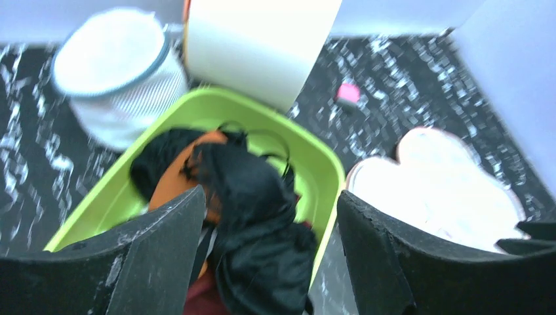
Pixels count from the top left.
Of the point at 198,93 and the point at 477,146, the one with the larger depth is the point at 477,146.
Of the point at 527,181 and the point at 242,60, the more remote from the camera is the point at 527,181.
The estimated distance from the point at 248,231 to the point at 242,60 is 217 mm.
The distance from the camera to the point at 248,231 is 312 mm.
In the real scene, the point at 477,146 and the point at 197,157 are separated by 622 mm, point to point.
